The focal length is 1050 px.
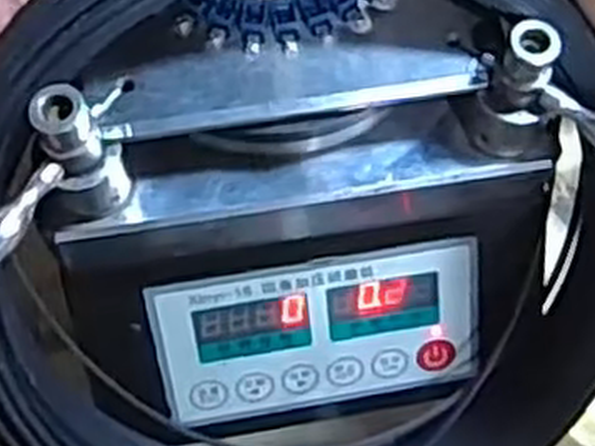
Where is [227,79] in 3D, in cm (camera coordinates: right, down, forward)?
(-2.7, -5.6, 41.0)

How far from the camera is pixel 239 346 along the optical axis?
1.629ft

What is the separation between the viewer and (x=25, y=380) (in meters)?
0.445

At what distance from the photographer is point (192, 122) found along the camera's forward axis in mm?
405

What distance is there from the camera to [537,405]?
1.649 feet

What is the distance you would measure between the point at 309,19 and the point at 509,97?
8.6 cm

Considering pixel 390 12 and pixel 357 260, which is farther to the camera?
pixel 357 260

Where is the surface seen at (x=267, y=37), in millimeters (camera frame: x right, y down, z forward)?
(-12, -74, 416)

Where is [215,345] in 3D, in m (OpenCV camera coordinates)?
(-0.038, 0.057, 0.495)

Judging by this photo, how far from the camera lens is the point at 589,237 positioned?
0.489m

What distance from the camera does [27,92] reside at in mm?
376

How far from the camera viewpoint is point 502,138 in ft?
1.452

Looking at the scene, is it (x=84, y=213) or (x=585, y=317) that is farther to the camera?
(x=585, y=317)

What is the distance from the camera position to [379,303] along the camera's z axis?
49.8 centimetres

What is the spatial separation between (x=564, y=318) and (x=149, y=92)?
227mm

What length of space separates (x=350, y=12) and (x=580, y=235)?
0.533ft

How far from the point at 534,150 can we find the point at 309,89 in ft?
0.343

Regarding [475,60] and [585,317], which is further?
[585,317]

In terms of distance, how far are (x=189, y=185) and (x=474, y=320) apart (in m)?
0.163

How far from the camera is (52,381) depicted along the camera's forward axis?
0.458 metres
